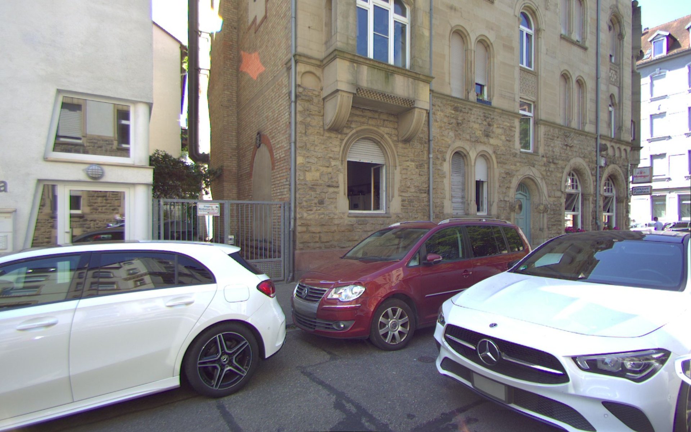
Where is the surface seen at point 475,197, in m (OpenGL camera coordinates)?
(5.06, 0.79, -14.09)

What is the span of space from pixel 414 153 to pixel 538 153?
6.79 metres

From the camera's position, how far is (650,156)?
32.8 meters

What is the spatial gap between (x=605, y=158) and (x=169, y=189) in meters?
19.6

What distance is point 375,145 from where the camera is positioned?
10.2m

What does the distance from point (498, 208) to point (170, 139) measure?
18432 millimetres

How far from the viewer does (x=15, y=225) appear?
5948 millimetres

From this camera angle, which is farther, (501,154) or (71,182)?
(501,154)

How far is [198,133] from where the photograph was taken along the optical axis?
673 inches

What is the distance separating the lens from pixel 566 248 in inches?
175

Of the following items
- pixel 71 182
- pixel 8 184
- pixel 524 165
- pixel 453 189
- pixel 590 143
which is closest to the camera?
pixel 8 184

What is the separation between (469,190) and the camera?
1211cm

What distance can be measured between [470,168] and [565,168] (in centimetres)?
631

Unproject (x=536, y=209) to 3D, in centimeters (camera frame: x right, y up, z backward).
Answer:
(767, 37, -1443)

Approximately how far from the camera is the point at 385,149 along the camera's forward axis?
1023 centimetres

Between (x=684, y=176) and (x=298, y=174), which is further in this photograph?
(x=684, y=176)

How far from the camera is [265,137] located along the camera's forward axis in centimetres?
1034

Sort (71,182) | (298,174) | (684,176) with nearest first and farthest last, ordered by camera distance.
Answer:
1. (71,182)
2. (298,174)
3. (684,176)

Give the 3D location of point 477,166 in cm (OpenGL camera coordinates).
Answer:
(460, 179, -1263)

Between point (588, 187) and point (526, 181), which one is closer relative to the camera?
point (526, 181)

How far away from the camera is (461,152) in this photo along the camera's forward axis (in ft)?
39.4

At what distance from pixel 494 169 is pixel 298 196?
7783mm

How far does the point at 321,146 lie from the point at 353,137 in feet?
3.69
